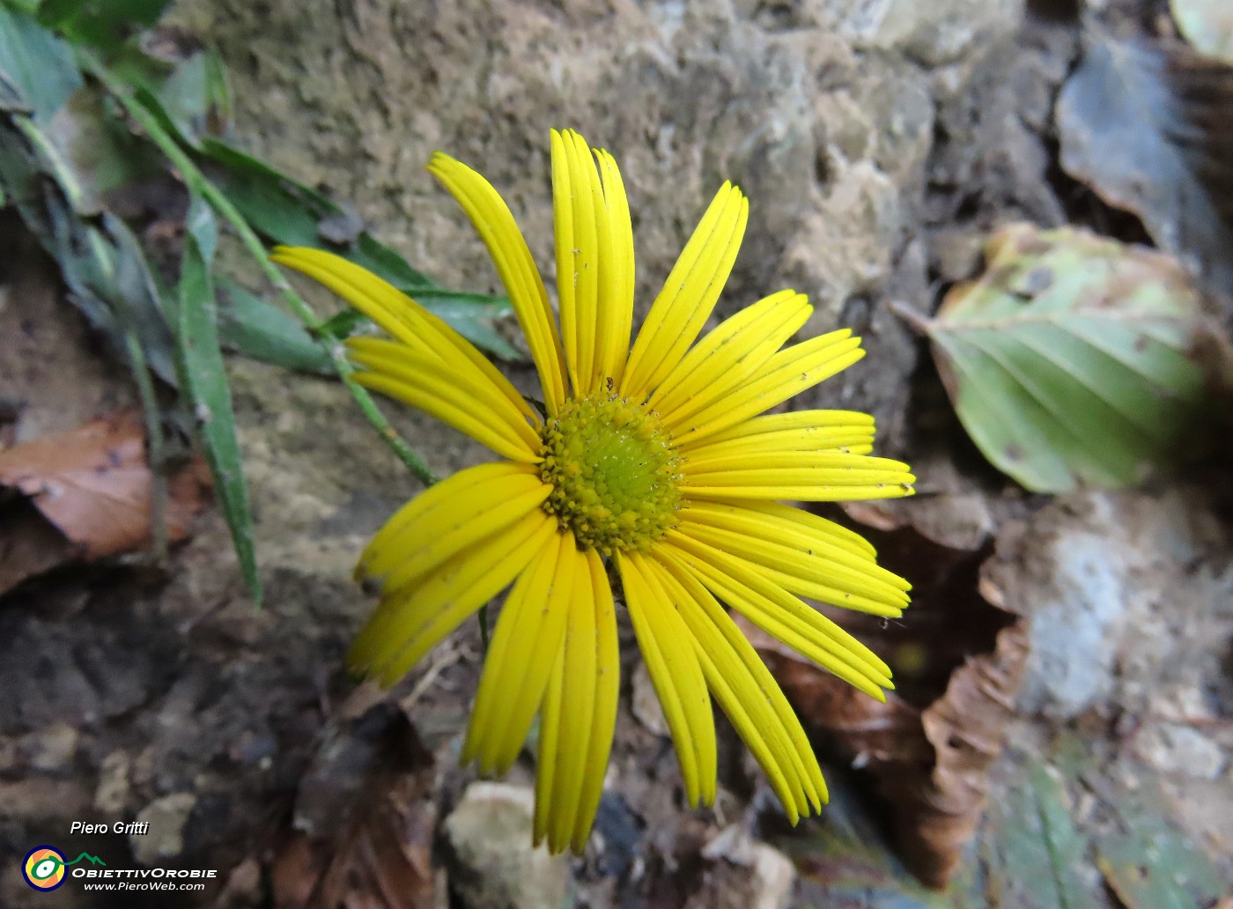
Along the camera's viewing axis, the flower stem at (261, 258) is 74 millimeters out.
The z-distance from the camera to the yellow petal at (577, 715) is 56 millimeters.
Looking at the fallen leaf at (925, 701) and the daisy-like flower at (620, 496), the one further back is the fallen leaf.
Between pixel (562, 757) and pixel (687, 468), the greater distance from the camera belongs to pixel (687, 468).
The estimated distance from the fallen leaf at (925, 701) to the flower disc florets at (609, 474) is 51 millimeters.
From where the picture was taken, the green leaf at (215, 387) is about 75 millimeters away.
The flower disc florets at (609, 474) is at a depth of 69 millimeters.
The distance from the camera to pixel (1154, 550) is 111 millimeters.
